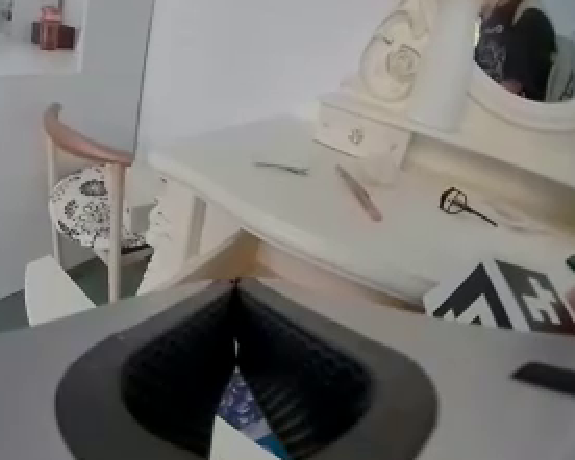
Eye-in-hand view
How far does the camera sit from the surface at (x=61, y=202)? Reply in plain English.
The camera sees the surface at (x=61, y=202) at a depth of 0.706 m.
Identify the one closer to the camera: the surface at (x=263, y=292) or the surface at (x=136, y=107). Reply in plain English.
Between the surface at (x=263, y=292) and the surface at (x=136, y=107), the one that comes first in depth is the surface at (x=263, y=292).
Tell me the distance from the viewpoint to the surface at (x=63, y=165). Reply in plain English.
Along the camera's viewing axis, the surface at (x=63, y=165) is 0.764 m out.
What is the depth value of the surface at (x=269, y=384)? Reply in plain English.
The estimated depth of the surface at (x=269, y=384) from the camera is 0.104 m.
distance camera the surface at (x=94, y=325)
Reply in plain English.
The surface at (x=94, y=325) sits 0.079 m from the camera.
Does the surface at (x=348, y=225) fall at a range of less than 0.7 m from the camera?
Yes
